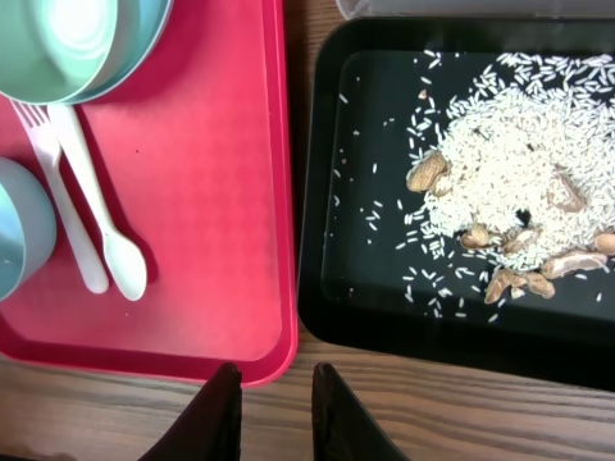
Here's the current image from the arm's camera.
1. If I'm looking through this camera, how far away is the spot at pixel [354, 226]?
around 27.5cm
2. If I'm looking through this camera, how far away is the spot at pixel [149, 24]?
around 24.9cm
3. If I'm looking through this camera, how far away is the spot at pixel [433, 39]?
around 22.0cm
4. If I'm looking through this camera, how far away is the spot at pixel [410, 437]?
around 31.6cm
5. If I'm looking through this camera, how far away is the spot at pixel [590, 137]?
around 23.8cm
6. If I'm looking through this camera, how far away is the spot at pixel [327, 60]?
around 22.4cm
